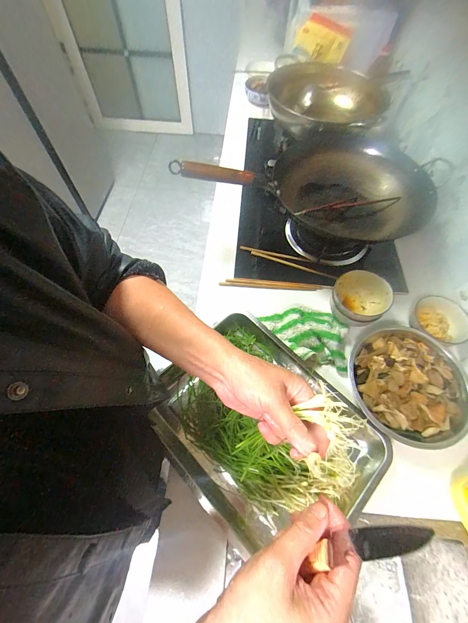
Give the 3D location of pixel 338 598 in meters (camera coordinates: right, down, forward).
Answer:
(0.071, 0.196, 0.185)

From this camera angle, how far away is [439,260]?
66.3 cm

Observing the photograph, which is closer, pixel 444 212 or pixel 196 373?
pixel 196 373

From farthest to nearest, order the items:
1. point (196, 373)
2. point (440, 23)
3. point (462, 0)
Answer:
point (440, 23) → point (462, 0) → point (196, 373)

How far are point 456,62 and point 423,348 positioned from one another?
0.738 metres

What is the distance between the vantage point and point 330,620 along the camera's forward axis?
177 millimetres

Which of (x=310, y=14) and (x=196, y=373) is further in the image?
(x=310, y=14)

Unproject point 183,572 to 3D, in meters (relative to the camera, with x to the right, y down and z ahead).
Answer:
(-0.075, 0.387, 0.401)

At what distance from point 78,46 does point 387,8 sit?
2071mm

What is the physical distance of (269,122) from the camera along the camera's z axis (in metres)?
1.048

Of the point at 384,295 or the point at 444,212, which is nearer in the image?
the point at 384,295

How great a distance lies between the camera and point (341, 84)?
927mm

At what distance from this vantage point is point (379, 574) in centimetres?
54.3

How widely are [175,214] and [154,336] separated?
1.856 meters

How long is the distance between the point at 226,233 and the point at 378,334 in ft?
1.333

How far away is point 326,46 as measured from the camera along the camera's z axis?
101.4cm

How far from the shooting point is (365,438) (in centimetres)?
49.4

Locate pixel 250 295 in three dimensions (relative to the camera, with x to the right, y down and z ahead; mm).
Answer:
(40, -40, 669)

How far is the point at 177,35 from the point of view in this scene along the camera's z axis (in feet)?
6.321

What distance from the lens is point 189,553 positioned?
1.364 ft

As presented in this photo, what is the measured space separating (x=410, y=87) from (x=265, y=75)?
2.105 feet

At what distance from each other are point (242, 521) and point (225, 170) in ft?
2.134

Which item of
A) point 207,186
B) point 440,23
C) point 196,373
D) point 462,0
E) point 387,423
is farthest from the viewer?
point 207,186
